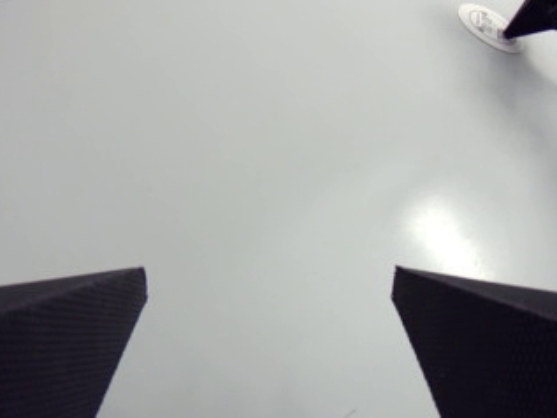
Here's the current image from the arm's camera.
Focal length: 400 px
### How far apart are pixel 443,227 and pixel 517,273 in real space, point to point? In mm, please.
73

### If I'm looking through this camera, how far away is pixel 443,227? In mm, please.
277

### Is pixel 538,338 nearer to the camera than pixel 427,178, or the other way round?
pixel 538,338

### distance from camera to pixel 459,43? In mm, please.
394

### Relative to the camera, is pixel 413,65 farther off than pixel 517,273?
Yes.

